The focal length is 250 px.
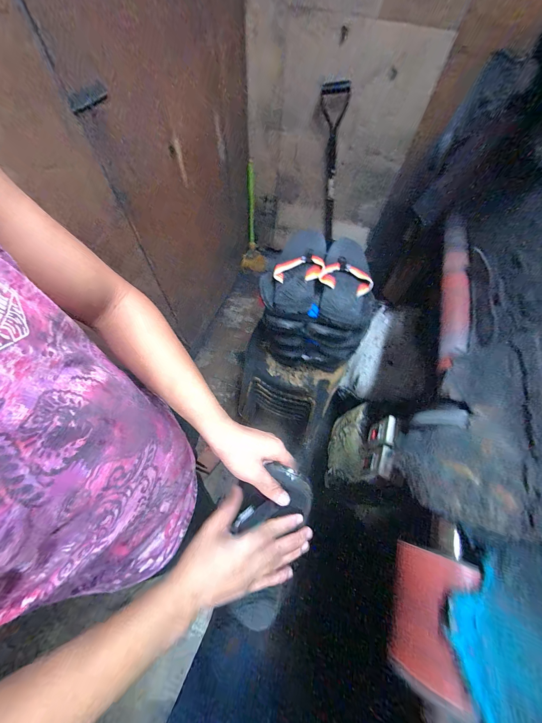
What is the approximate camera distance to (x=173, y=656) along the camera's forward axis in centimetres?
81.6

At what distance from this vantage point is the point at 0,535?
166 millimetres

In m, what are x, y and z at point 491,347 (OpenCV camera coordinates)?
(0.281, -0.018, 0.323)

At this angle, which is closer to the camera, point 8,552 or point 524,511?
point 8,552

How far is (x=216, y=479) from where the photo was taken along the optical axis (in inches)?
24.55

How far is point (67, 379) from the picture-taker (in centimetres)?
23.0

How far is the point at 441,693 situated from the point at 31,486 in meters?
0.349

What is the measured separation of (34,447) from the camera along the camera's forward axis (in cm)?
19.3

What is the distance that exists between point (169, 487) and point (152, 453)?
83 millimetres

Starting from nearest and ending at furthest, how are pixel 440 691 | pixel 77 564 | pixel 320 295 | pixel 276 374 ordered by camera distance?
pixel 440 691 < pixel 77 564 < pixel 320 295 < pixel 276 374

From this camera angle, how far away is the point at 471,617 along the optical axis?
7.84 inches

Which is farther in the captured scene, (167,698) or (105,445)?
(167,698)

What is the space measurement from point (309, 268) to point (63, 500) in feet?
1.824

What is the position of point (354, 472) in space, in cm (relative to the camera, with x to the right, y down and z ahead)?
(23.6, 31.3, 71.1)

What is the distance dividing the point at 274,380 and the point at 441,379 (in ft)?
1.477

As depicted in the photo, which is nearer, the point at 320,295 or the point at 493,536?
the point at 493,536

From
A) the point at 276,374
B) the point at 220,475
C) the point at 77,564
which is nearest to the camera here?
the point at 77,564

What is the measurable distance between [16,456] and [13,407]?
0.038m

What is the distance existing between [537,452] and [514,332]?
15.3cm

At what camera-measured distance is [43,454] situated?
0.649 ft

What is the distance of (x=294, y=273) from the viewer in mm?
574

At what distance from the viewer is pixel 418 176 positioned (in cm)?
60.3

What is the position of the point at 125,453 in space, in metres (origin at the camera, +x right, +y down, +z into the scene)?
(-0.150, 0.095, 0.260)
